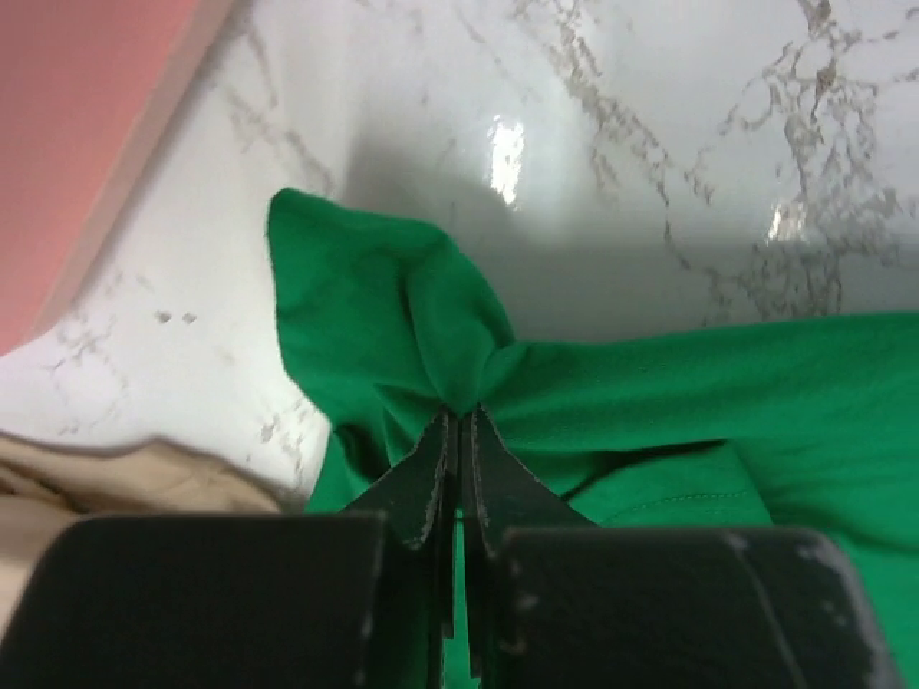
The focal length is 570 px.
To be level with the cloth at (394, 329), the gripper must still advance 0.032 m.
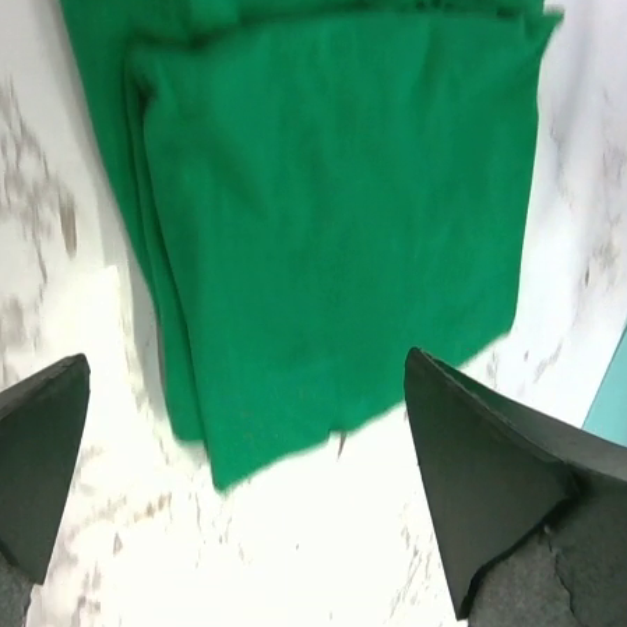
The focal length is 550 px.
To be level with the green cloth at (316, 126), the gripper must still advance 0.103 m.
